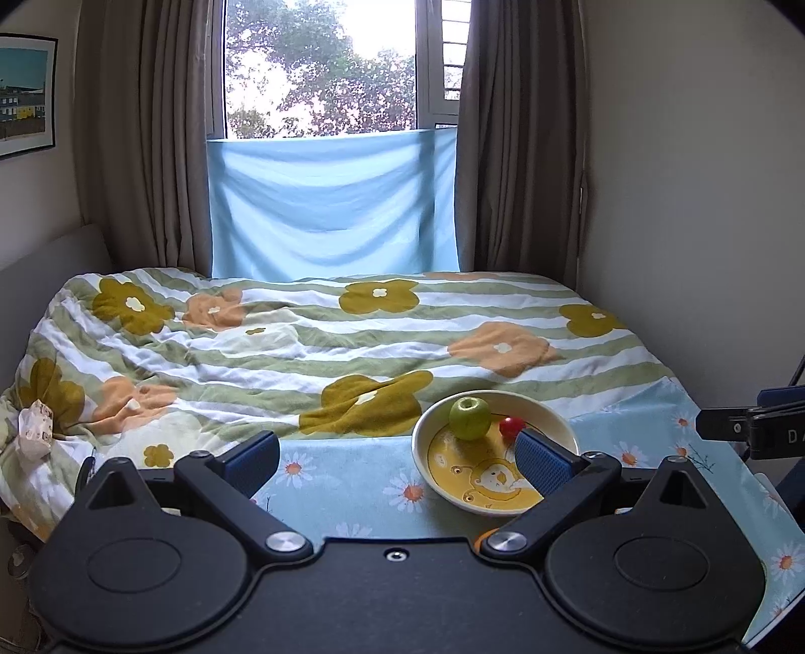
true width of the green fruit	0.051 meters
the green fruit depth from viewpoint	0.429 meters
